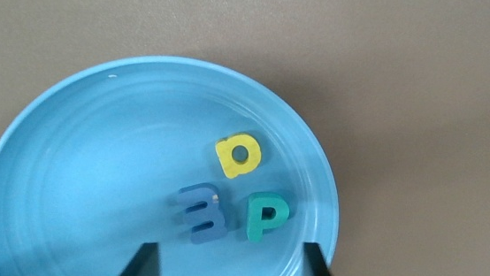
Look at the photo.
the blue plate near <47, 151> left or right of hand	left
